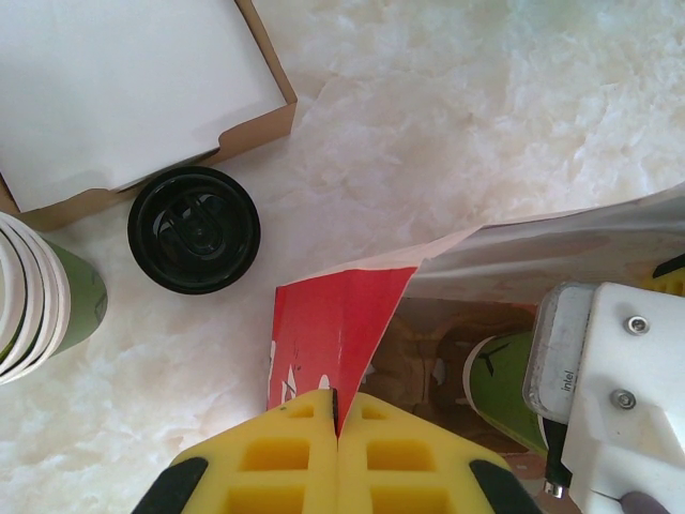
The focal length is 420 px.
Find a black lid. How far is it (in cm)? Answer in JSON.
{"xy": [194, 220], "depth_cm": 30.9}
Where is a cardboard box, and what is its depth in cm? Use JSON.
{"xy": [264, 129], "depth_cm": 31.5}
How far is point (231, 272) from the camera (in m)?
0.300
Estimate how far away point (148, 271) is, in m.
0.290
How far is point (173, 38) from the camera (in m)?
0.311
